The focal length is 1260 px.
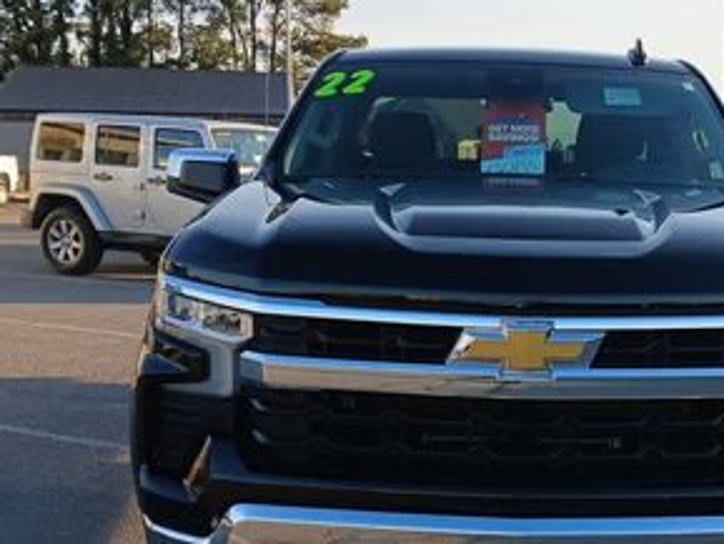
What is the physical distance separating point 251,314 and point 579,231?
90 cm

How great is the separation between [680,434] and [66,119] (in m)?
14.3

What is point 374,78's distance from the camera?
197 inches

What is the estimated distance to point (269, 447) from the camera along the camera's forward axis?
3191 mm

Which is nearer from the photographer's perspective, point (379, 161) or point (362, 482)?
point (362, 482)

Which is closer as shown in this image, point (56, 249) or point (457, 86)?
point (457, 86)

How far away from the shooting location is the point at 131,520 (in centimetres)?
542

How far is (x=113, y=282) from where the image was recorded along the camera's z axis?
1567 cm

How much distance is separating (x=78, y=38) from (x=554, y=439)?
248ft

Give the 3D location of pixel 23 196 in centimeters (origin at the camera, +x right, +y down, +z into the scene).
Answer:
(-1048, -227, 4167)

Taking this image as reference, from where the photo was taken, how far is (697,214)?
3681mm

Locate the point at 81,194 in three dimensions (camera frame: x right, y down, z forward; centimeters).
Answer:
(-339, -92, 1615)

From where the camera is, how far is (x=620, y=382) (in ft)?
9.81

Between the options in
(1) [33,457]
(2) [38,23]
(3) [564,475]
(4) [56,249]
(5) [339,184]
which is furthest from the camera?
(2) [38,23]

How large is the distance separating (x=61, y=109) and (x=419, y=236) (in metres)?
60.0

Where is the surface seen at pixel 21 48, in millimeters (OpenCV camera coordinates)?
(-18527, -12104, 74081)

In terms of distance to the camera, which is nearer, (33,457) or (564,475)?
(564,475)

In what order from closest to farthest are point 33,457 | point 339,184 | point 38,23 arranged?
1. point 339,184
2. point 33,457
3. point 38,23

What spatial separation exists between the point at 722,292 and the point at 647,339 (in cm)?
23

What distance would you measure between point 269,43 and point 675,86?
74.7m

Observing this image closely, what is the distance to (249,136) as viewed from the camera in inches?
687

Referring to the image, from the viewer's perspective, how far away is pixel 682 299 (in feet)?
9.91

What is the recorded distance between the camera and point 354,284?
312 centimetres
